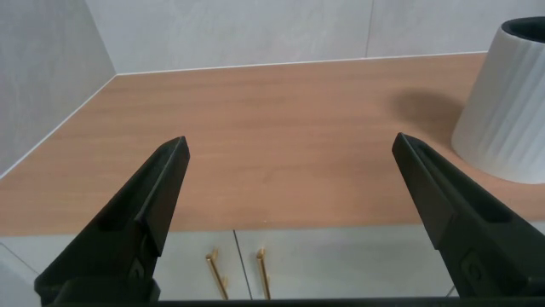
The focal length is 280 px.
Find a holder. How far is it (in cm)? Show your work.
Position in the image: (507, 102)
Edges: (498, 29), (498, 176)
Apparent size = 176 - 29 = 147 px
Actual size ≈ 21.9 cm
Depth = focal length × actual size / apparent size = 280 × 21.9 / 147 = 41.7 cm
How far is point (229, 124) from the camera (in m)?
0.603
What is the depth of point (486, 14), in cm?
78.2
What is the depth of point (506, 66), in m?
0.370
